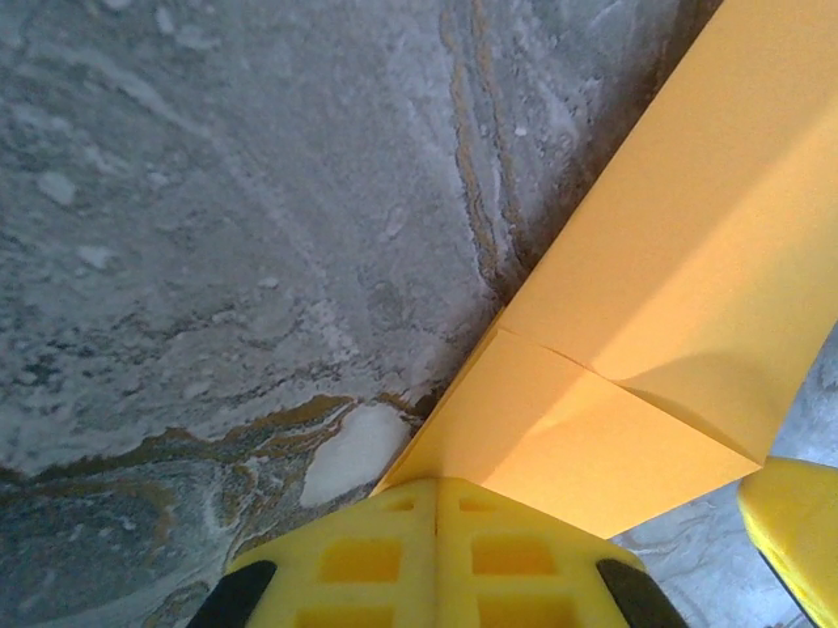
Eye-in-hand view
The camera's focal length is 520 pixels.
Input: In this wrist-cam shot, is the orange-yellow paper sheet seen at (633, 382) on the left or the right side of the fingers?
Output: right
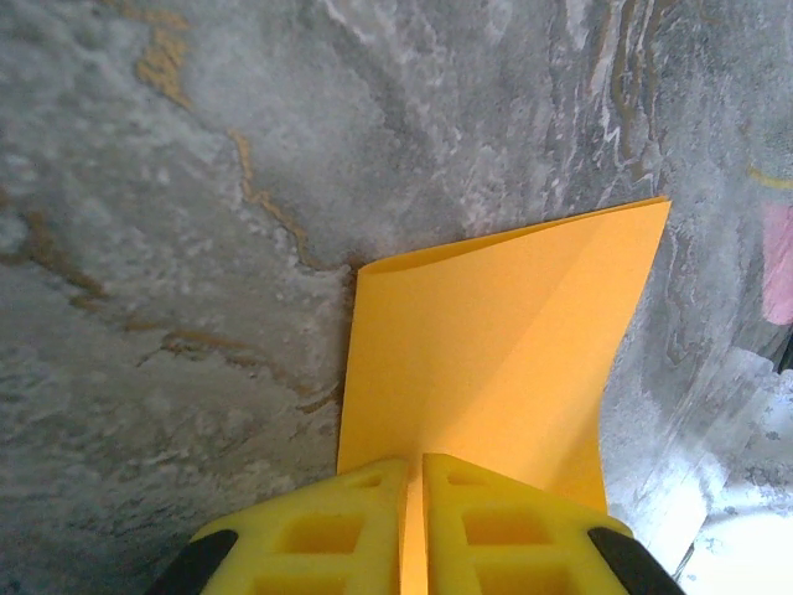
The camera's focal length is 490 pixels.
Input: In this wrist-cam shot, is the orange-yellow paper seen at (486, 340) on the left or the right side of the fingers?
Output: right
